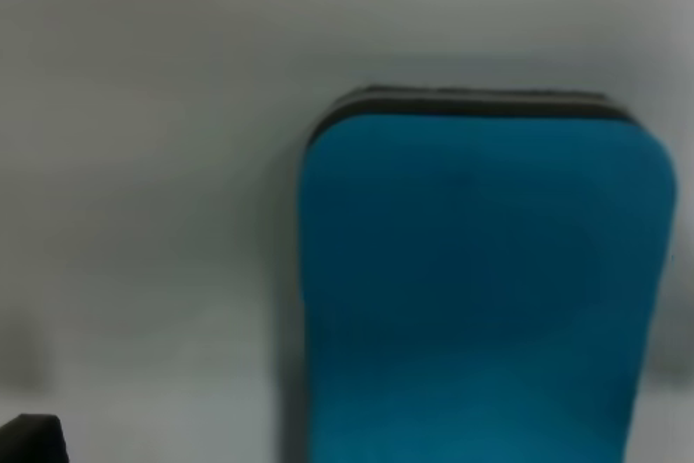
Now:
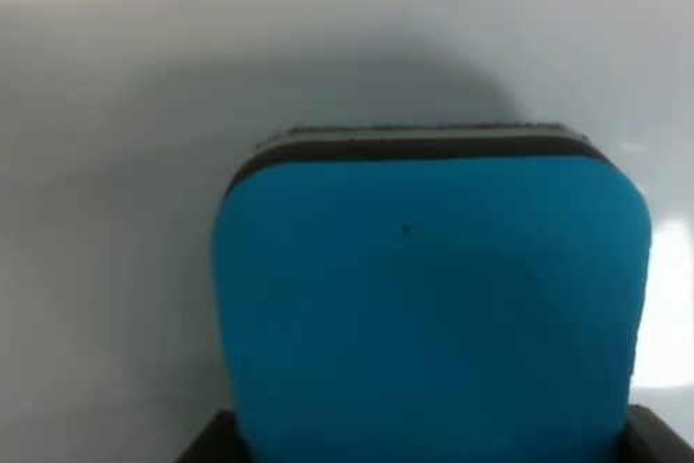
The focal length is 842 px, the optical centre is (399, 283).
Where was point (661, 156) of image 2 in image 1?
out of view
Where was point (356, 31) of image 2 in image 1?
out of view
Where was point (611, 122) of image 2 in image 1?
out of view
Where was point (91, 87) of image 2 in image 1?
out of view
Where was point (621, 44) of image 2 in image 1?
out of view
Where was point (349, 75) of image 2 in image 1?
out of view
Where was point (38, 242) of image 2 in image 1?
out of view
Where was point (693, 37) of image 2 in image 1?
out of view
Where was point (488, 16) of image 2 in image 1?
out of view
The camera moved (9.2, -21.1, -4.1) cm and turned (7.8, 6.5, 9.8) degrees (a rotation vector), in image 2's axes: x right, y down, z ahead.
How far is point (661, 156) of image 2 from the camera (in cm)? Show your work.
Match in image 1: out of view, so can't triangulate
Depth ≈ 14.5 cm
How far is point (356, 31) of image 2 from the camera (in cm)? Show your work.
Match in image 1: out of view, so can't triangulate
Depth ≈ 13.6 cm
